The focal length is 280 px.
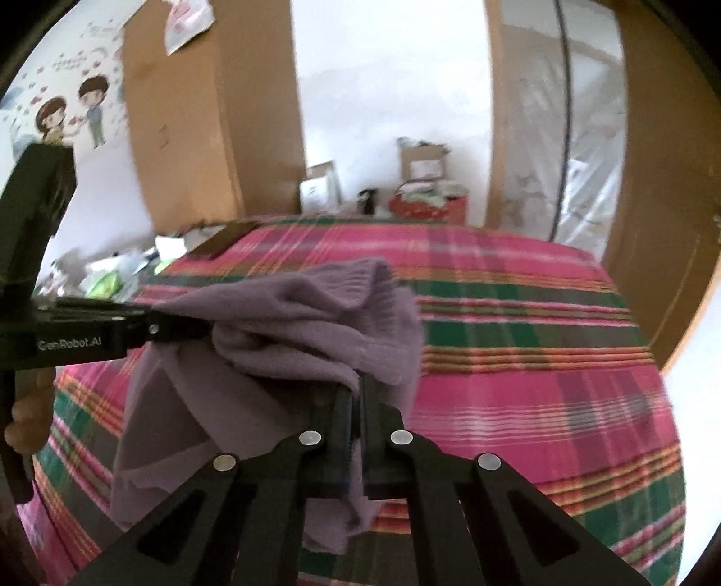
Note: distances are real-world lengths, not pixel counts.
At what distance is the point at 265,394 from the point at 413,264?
0.902 feet

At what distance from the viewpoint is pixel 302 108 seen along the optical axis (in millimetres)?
1168

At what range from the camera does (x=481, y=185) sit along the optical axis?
1.118 m

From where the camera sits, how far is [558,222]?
50.39 inches

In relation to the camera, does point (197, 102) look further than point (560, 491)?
Yes

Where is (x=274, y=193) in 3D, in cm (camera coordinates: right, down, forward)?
(-39.4, -54.4, 117.1)

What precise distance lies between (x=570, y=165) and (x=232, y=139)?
1678mm

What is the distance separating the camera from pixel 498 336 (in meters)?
0.246

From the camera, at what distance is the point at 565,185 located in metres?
1.131

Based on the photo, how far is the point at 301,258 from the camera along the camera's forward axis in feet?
1.289

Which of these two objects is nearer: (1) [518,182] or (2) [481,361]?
(2) [481,361]

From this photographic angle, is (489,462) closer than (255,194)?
Yes

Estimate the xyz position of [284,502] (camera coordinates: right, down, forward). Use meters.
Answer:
(-0.017, 0.044, 0.051)

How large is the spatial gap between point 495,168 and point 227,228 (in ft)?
3.754

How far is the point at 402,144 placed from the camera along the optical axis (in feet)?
3.656

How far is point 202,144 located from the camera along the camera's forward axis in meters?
0.850

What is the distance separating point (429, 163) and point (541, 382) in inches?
43.13
